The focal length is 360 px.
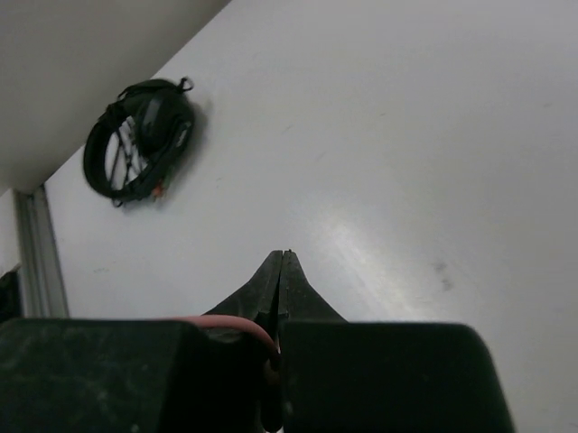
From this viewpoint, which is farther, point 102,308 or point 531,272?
point 102,308

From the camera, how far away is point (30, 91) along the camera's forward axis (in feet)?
1.881

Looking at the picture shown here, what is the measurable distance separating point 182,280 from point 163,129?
0.188 metres

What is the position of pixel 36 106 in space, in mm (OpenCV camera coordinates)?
(-439, -181, 591)

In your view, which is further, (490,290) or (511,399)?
(490,290)

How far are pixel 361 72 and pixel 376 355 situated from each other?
0.417 meters

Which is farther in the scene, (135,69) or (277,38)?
(135,69)

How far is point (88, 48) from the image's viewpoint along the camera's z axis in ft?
1.891

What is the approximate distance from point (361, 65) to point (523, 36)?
0.524 feet

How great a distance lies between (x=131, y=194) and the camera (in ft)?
1.496

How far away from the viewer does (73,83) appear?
0.596m

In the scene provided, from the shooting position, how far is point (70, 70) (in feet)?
1.912

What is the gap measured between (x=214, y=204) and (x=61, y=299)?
0.286 meters

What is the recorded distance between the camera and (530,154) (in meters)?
0.292

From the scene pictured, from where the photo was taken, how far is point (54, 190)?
0.597 m

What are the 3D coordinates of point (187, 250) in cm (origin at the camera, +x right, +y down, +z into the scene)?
(-12.9, 4.3, 41.7)

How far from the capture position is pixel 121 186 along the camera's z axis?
0.520m

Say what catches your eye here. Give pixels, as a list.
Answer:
- thin pink cable (242, 325)
